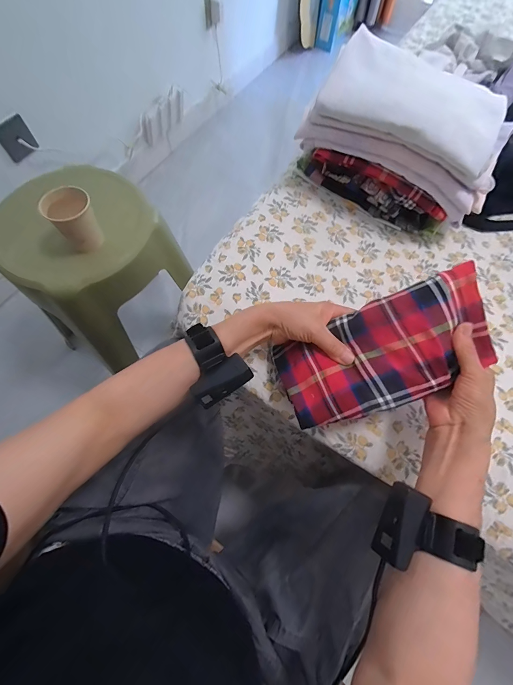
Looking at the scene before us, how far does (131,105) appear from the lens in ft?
3.69

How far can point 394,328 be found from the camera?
345 mm

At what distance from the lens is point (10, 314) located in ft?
3.03

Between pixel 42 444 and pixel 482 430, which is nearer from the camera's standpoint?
pixel 42 444

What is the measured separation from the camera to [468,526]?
28.1cm

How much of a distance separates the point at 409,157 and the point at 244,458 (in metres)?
0.59

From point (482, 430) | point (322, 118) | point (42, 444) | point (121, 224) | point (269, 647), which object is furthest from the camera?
point (121, 224)

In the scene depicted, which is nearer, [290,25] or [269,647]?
[269,647]

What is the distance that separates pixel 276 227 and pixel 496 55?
0.64 m

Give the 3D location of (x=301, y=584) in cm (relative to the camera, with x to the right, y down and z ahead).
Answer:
(5.9, 31.7, 39.4)

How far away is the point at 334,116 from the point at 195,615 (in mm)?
717

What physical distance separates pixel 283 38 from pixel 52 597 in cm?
235.9

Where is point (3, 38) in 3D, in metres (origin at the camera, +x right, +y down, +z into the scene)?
(-0.485, -0.581, 0.577)

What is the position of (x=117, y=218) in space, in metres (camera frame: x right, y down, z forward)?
(-0.247, -0.220, 0.532)

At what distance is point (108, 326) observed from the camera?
0.59m

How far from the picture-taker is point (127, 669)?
0.36 metres

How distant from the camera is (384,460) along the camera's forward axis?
0.40 metres

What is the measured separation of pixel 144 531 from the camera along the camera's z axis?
0.42m

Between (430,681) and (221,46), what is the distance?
6.202ft

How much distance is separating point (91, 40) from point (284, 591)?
135.0cm

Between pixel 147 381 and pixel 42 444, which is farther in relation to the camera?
pixel 147 381

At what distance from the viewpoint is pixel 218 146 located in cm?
143.3

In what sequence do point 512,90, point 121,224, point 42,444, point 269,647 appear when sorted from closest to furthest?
1. point 42,444
2. point 269,647
3. point 121,224
4. point 512,90
